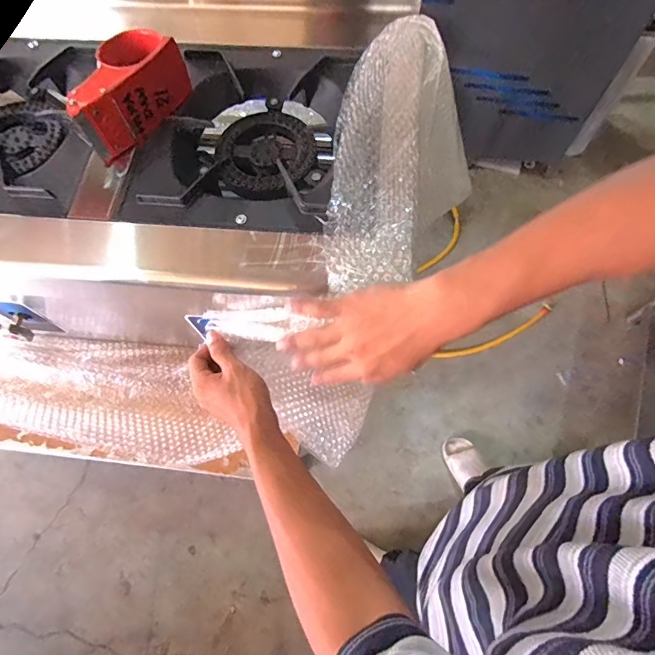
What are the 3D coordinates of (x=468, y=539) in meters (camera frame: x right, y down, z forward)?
(0.172, 0.259, 0.513)

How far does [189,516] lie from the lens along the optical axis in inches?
53.78

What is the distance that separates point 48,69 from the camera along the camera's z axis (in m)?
0.598

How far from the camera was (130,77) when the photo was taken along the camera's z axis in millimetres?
475

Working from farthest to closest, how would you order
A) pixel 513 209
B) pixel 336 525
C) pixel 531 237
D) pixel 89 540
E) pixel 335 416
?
1. pixel 513 209
2. pixel 89 540
3. pixel 335 416
4. pixel 336 525
5. pixel 531 237

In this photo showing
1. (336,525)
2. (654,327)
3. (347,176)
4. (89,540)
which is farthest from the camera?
(654,327)

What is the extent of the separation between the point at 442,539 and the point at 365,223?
424 mm

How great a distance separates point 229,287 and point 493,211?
5.648 ft

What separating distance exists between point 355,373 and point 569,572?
230 mm

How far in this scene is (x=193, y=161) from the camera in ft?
1.784

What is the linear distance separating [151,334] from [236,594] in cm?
97.9

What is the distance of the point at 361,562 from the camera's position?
1.230ft

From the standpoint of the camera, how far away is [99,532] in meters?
1.373

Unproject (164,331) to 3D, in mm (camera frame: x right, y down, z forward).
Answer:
(-280, 7, 723)

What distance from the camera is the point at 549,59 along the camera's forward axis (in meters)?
1.554

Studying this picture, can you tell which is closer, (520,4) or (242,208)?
(242,208)

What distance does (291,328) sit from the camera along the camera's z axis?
1.555ft

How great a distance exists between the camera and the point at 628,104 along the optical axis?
80.48 inches

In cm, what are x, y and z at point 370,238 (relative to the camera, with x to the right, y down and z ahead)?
(4.7, -9.7, 45.7)

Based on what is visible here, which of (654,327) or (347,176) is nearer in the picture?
(347,176)

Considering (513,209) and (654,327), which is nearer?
(654,327)

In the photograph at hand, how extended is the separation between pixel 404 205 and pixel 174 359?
450 mm

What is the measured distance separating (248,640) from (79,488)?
766 mm
